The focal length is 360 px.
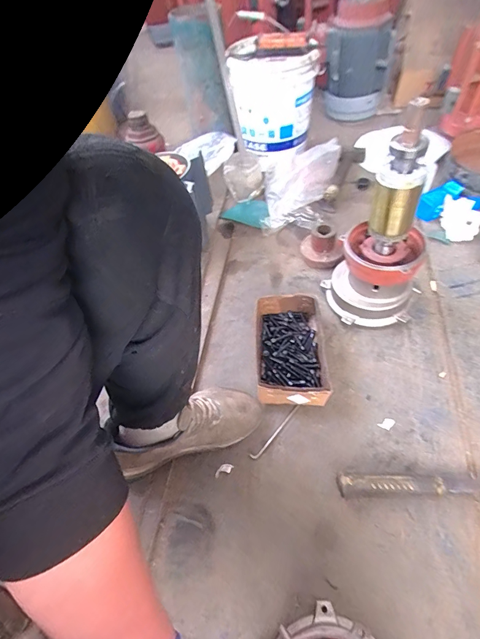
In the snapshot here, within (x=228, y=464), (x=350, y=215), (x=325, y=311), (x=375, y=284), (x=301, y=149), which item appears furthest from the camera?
(x=301, y=149)

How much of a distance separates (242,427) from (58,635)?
1.344 ft

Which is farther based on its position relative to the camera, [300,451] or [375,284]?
[375,284]

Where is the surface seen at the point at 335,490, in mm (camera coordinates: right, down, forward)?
(163, 293, 618)

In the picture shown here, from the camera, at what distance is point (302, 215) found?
1034 mm

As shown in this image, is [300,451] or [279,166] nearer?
[300,451]

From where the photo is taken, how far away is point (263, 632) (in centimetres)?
51.9

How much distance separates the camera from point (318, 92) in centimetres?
139.5

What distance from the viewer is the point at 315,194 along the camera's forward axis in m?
1.056

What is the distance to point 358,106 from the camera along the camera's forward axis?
1.316 m

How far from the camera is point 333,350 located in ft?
2.572

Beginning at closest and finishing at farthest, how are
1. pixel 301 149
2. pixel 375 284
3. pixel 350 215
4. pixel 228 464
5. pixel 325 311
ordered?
pixel 228 464, pixel 375 284, pixel 325 311, pixel 350 215, pixel 301 149

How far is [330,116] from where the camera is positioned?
1406 millimetres

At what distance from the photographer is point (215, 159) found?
1.170 m

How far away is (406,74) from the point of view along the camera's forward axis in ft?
4.083

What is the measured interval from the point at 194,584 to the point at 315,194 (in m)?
0.967

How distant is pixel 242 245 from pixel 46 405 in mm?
832

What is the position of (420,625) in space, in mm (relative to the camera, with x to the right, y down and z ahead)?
(253, 430, 506)

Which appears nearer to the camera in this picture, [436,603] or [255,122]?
[436,603]

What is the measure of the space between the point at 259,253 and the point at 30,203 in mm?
783

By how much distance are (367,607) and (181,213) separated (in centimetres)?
59.8

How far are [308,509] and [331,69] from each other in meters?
1.375

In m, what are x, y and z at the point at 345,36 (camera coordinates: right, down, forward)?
(0.351, -0.944, 1.204)
